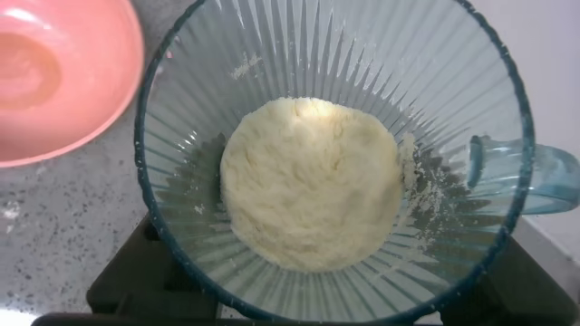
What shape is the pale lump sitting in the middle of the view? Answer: It is a rounded, roughly circular lump.
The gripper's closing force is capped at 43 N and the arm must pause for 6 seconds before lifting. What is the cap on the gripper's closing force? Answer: The closing force is capped at 43 N.
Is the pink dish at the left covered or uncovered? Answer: Uncovered.
In this picture, how far from the camera is the pink bowl located at [62, 73]? Answer: 21.5 cm
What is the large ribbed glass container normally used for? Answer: It is normally used for mixing or holding food ingredients.
